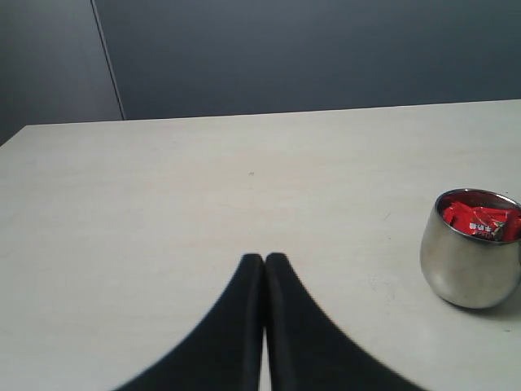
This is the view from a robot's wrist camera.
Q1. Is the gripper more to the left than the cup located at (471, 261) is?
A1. Yes.

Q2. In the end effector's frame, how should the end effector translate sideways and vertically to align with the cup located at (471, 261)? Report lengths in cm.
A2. right: 16.1, down: 9.7

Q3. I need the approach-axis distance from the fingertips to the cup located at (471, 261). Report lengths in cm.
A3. 16.7

